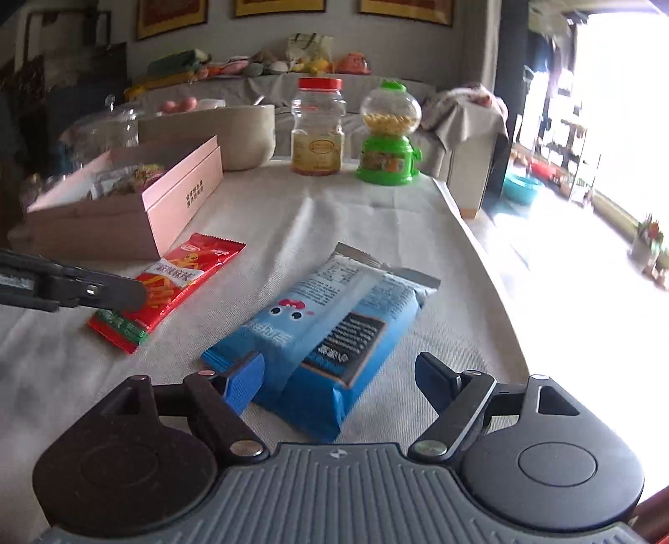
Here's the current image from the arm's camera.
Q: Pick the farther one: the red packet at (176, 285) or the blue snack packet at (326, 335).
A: red packet
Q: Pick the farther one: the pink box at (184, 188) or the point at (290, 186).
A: point at (290, 186)
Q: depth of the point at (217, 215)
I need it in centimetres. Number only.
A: 32.9
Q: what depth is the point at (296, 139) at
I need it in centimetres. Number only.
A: 42.8
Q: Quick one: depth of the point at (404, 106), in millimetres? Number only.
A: 378
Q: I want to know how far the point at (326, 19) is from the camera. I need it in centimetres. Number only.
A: 162.3
